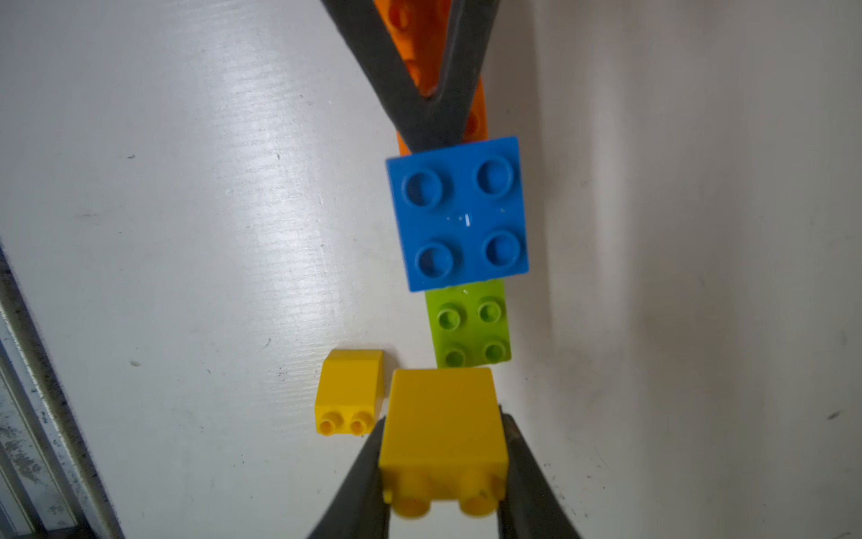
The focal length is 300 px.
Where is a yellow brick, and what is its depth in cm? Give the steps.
Pixel: (443, 419)
Opposite edges: (382, 444), (506, 441)
Apparent span = √((506 − 382)² + (444 − 441)²) = 124 px
Actual span ≈ 3.2 cm
Distance from the camera = focal length × actual span ÷ apparent span = 300 × 3.2 ÷ 124 = 7.7 cm
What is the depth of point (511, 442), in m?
0.082
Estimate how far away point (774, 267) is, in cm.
18.9
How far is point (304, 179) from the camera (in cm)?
16.5
